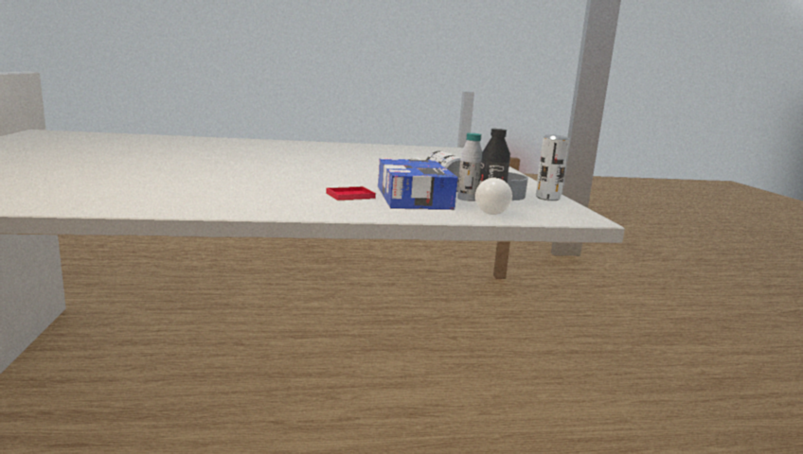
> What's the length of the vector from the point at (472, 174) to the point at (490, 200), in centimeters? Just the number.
13.0
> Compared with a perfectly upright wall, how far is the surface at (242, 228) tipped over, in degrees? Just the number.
0
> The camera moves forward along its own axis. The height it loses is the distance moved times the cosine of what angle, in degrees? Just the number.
74
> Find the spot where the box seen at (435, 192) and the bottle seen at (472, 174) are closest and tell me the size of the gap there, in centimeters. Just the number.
3.1
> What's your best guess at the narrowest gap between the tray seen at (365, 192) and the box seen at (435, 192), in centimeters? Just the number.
1.7
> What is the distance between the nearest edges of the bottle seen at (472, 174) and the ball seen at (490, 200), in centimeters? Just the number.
6.6
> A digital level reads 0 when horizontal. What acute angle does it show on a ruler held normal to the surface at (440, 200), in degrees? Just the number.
0
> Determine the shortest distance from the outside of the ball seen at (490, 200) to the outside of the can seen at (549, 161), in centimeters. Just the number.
16.3
